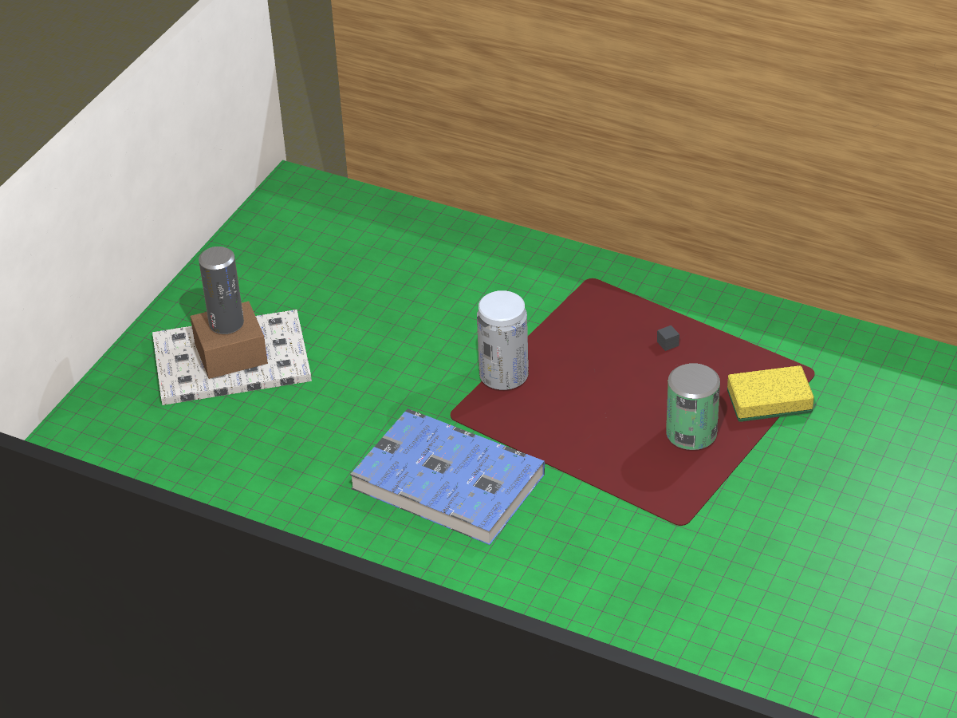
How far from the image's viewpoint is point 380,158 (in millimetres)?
3799

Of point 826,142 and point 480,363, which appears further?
point 826,142

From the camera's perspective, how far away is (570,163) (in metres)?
3.598

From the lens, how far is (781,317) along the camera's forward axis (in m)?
3.216

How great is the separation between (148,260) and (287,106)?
5.302 ft

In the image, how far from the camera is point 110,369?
3177 millimetres

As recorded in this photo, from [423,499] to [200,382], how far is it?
43.7cm

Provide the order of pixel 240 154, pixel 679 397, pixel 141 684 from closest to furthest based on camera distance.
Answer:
1. pixel 141 684
2. pixel 679 397
3. pixel 240 154

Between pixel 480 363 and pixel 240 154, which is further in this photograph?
pixel 240 154

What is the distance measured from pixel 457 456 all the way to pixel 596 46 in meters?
0.822

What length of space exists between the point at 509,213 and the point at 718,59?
57.9cm

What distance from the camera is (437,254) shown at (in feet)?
11.026

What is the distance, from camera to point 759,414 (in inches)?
119.52

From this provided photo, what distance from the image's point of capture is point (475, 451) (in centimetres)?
297.5

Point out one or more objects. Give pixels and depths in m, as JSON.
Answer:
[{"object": "can", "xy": [692, 406], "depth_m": 2.938}, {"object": "cube", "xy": [667, 337], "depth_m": 3.149}]

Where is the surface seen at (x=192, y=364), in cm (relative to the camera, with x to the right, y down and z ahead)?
(-43.7, 0.8, 315.9)

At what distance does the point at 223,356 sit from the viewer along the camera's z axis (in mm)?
3113

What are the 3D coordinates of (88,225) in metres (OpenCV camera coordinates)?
(-0.578, -0.198, 3.065)
